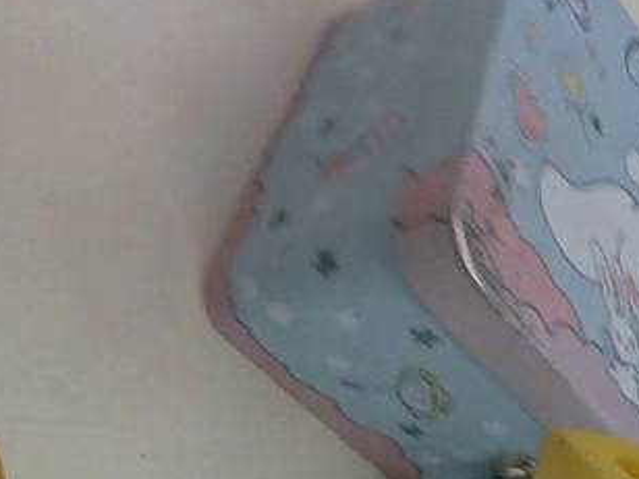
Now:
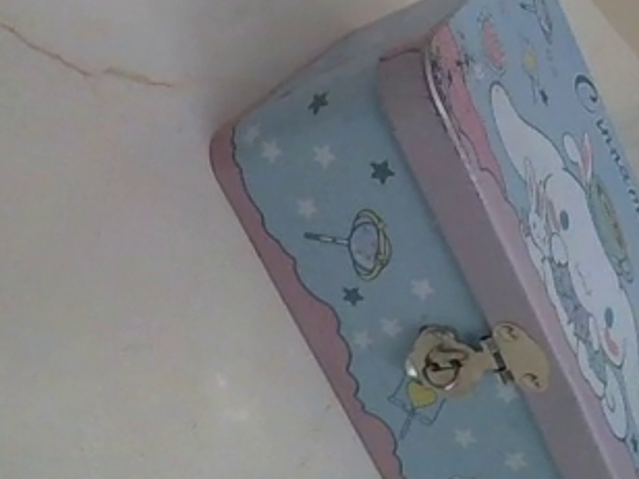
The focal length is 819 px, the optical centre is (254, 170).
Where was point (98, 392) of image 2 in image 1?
[56, 264]
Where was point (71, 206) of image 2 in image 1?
[23, 65]
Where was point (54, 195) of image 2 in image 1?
[3, 53]
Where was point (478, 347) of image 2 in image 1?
hidden
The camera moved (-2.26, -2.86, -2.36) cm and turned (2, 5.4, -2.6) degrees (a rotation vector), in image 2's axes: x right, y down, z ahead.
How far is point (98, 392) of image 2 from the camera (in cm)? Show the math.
Same point in image 1: (56, 264)
Lens distortion: small
Corrected for the turn = (56, 264) rotated by (-2, -5.4, 2.6) degrees = (-34, 285)
Parallax in x = -34 - 98 = -132 px
Pixels from centre = -34 - 254 = -288 px
Depth = (focal length × move right - pixels from centre × move ahead) / parallax = (819 × (-2.26) - (-288) × (-2.36)) / (-132) = (-1850.94 - 679.68) / (-132) = -2530.62 / (-132) = 19.2 cm
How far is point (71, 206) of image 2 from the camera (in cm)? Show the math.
Same point in image 1: (23, 65)
Lens distortion: small
Corrected for the turn = (23, 65) rotated by (-2, -5.4, 2.6) degrees = (-57, 79)
Parallax in x = -57 - 71 = -128 px
Pixels from centre = -57 - 254 = -311 px
Depth = (focal length × move right - pixels from centre × move ahead) / parallax = (819 × (-2.26) - (-311) × (-2.36)) / (-128) = (-1850.94 - 733.96) / (-128) = -2584.9 / (-128) = 20.2 cm
